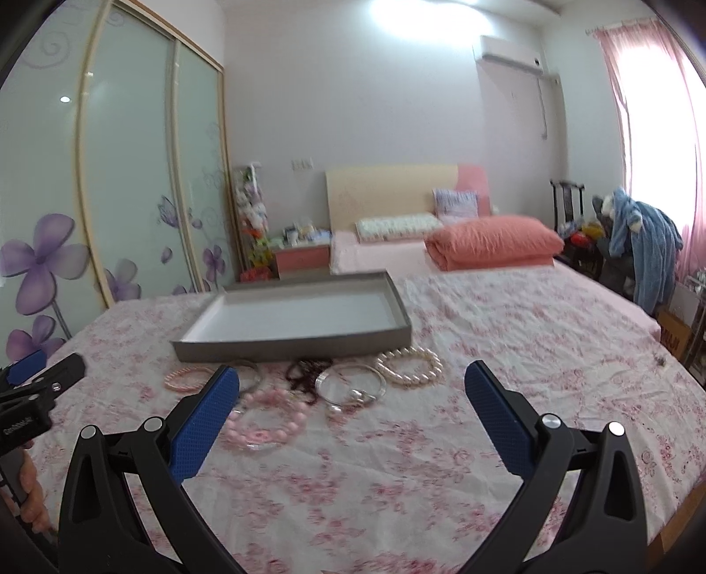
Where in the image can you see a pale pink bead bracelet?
(264, 419)

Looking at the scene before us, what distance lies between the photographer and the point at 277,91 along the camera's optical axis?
188.8cm

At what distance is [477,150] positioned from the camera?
7.011 ft

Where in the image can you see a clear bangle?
(350, 385)

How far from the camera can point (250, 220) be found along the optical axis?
2.105 meters

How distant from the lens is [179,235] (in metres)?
1.430

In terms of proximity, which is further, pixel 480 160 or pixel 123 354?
pixel 480 160

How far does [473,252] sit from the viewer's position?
3.851 ft

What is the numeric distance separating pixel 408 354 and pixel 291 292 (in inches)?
10.47

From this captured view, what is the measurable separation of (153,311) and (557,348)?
74.2 centimetres

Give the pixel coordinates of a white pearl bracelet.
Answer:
(409, 365)

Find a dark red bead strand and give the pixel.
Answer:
(305, 371)

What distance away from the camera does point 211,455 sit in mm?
185

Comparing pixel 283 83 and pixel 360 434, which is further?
pixel 283 83

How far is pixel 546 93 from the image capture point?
184.3 cm

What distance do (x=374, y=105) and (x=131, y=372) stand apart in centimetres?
245.6

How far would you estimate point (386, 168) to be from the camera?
7.036 feet

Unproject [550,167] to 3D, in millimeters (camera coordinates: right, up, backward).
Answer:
(2158, 1303, -2168)

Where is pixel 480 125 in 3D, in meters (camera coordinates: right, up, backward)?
(1.212, 1.530, -2.040)

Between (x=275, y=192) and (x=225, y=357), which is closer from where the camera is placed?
(x=225, y=357)

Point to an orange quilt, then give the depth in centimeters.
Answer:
(493, 240), 117.3 centimeters

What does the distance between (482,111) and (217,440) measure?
2887 mm
